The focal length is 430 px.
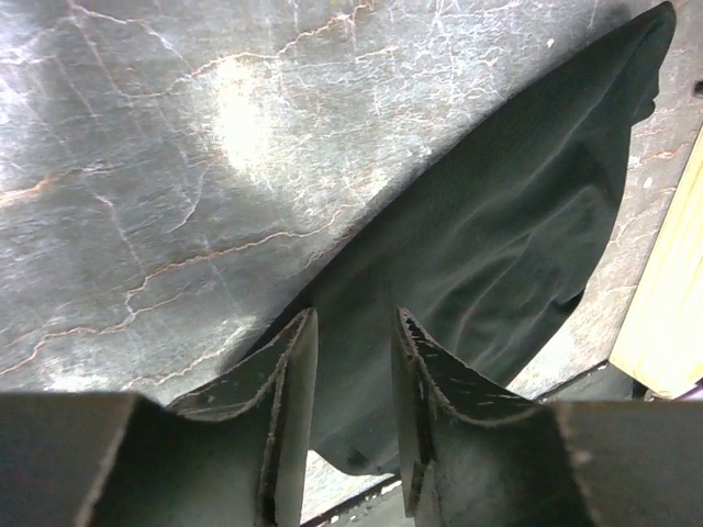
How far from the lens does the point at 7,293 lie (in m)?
0.101

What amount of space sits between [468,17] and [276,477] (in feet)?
0.458

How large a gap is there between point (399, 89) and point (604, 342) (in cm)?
28.0

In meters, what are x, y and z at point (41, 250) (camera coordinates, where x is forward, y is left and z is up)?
(0.101, 0.075, 0.003)

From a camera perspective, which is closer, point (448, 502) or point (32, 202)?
point (448, 502)

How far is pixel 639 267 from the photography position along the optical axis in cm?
29.5

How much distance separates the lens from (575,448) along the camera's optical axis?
0.031 m

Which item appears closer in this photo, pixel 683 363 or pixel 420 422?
pixel 420 422

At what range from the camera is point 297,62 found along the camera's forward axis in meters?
0.113

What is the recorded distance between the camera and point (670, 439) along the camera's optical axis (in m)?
0.031

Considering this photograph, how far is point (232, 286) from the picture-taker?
133mm

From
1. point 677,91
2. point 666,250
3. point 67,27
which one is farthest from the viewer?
point 666,250

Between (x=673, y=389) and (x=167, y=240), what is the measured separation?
1.146 ft

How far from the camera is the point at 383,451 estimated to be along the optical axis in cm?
21.3

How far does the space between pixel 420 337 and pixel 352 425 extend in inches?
3.90

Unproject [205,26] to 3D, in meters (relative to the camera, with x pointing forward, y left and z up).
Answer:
(0.099, 0.035, 0.055)

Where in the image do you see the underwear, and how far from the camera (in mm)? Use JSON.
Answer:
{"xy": [505, 231], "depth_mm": 173}

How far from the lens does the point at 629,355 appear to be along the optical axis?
0.326 meters
